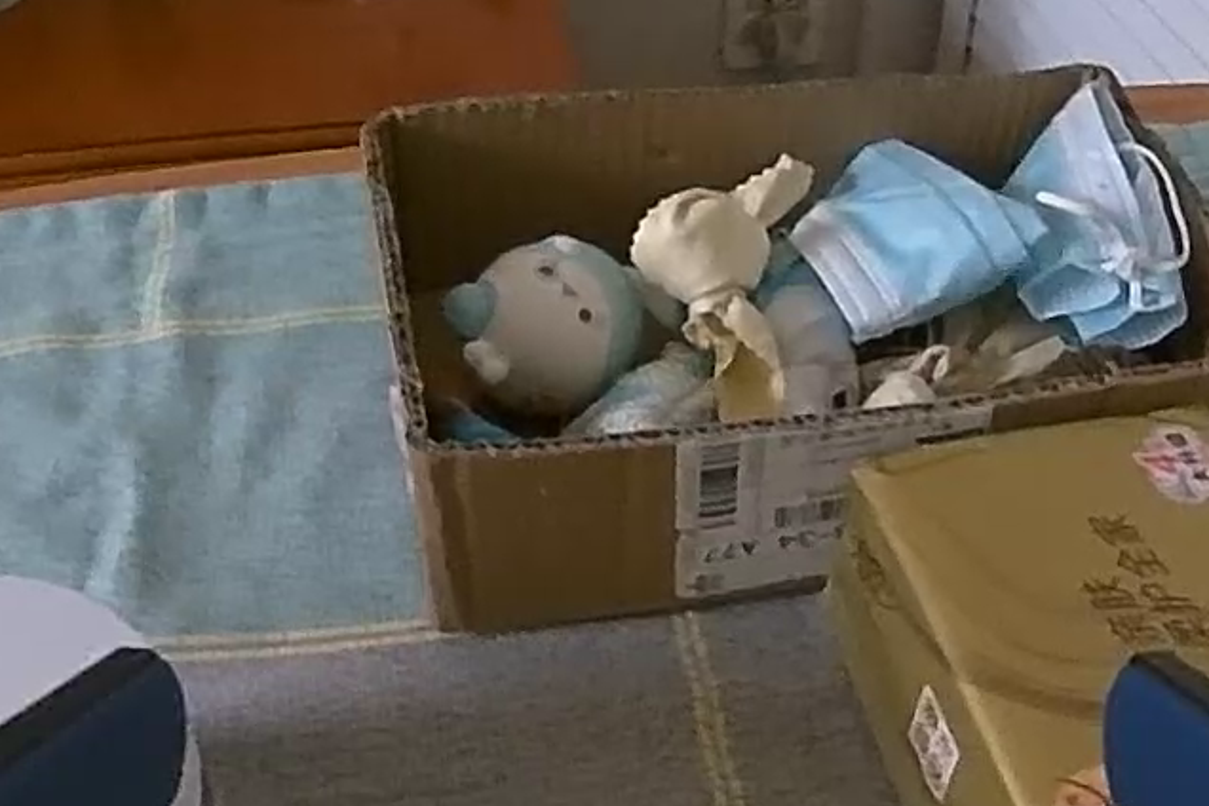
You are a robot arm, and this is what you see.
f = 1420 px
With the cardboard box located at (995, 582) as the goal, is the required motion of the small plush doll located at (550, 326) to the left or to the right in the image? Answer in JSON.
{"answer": "right"}

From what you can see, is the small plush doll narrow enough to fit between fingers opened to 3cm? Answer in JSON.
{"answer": false}

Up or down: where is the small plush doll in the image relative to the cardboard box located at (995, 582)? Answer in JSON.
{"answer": "up"}

